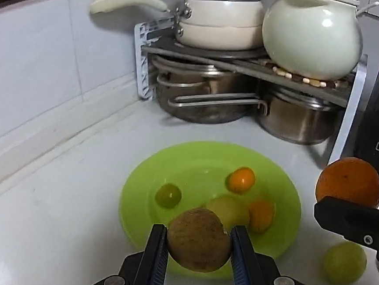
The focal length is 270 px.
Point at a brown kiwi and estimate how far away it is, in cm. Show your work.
Location: (199, 240)
Edge pixels: (182, 213), (213, 270)
Size in the image = sqrt((213 - 182)^2 + (270 - 213)^2) = 65 px
Actual size: about 2.7 cm
Distance = focal length * actual size / size in the image = 270 * 2.7 / 65 = 11.2 cm
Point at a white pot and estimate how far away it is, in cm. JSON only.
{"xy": [312, 37], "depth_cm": 30.2}
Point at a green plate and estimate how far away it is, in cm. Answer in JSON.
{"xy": [138, 189], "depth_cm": 34.0}
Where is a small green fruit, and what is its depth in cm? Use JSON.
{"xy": [168, 196], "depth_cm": 32.0}
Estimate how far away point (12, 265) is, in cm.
25.0
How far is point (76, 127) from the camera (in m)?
0.456
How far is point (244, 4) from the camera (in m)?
0.385
